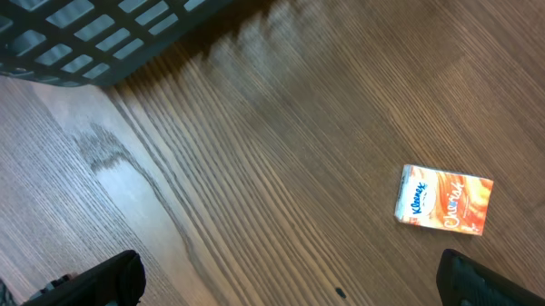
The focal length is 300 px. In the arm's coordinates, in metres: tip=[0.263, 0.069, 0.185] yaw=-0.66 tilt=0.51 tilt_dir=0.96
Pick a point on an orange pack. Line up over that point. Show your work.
Orange pack: pixel (442, 198)
Going straight down, the gripper lands at: (294, 206)
Gap right in the image ≈ 0.129 m
Gap up in the image ≈ 0.012 m
Image right, in the arm's axes = (cos(yaw), sin(yaw)) = (cos(-0.66), sin(-0.66)) = (0.790, -0.613)
Image up, in the arm's axes = (-sin(yaw), cos(yaw)) = (0.613, 0.790)
Move = gap right × image right + gap up × image up = 0.129 × (0.790, -0.613) + 0.012 × (0.613, 0.790) = (0.109, -0.070) m
New position = tip + move = (0.263, 0.069) + (0.109, -0.070) = (0.372, -0.001) m
Length of the move = √(0.109² + (-0.070)²) = 0.130 m
Lined up to begin with (within 0.02 m)? 0.130 ≥ 0.02, so no
